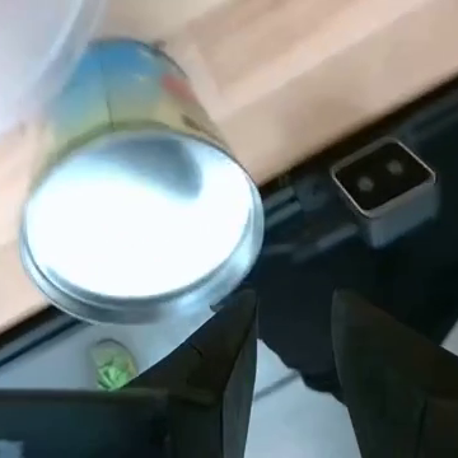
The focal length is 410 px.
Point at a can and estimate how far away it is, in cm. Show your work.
Location: (141, 230)
Edges: (41, 162), (262, 220)
Size in the image = √((262 - 41)² + (220 - 162)²) = 228 px
Actual size ≈ 6.4 cm
Distance from the camera = focal length × actual size / size in the image = 410 × 6.4 / 228 = 11.5 cm
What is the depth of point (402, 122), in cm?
24.0
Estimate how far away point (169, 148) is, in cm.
10.5
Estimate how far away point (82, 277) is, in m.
0.12
